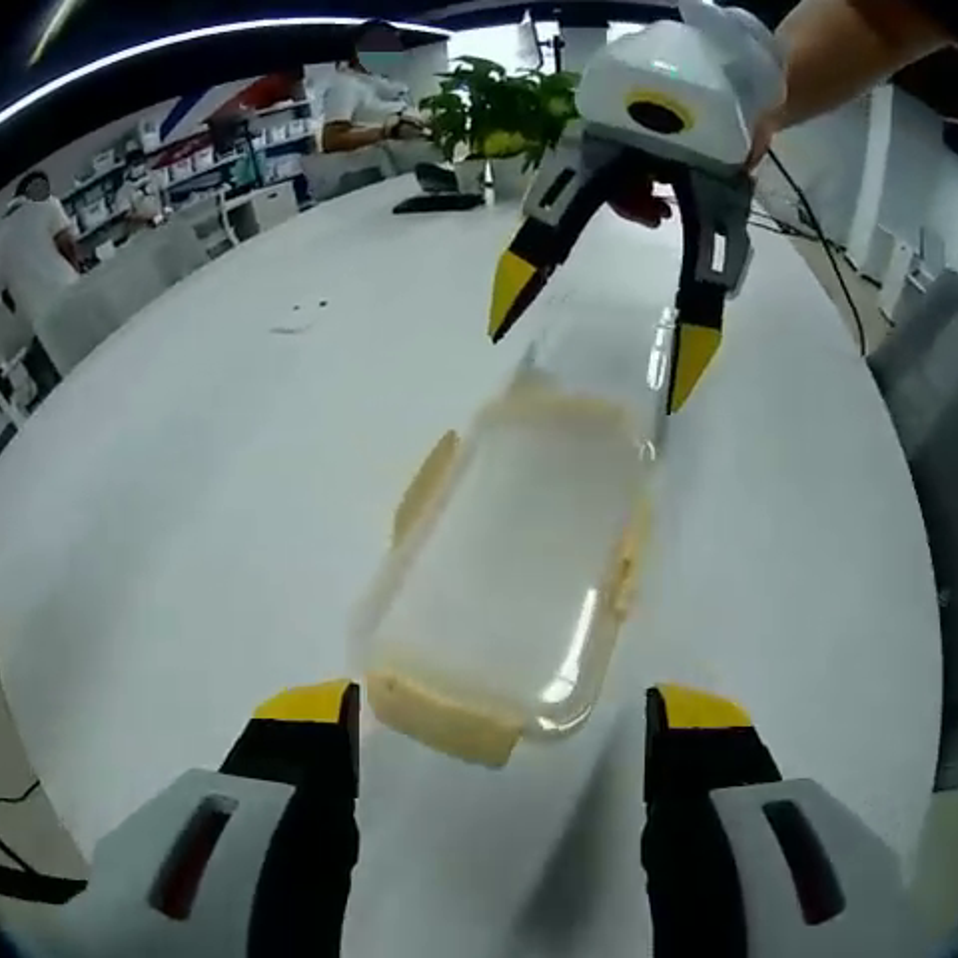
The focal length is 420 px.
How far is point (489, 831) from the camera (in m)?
0.123
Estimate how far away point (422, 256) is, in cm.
47.1
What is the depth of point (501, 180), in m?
0.676
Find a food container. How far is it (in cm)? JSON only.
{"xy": [495, 607], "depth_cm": 18.4}
